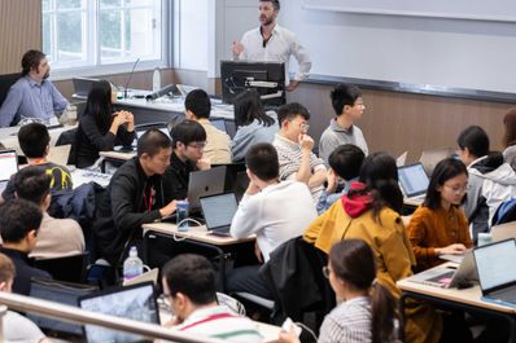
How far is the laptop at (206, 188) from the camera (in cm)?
718.8
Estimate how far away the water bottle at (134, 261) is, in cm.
630.1
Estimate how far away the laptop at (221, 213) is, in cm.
689.1
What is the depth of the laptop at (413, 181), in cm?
785.9
